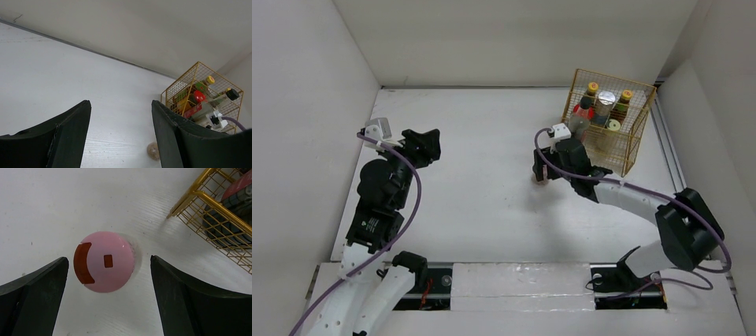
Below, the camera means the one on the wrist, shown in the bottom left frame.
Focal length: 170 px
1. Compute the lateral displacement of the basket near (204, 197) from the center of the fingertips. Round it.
6 centimeters right, approximately.
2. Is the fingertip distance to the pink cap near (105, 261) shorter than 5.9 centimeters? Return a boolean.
True
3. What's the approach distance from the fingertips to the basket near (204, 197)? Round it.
I'd say 1 centimeter.
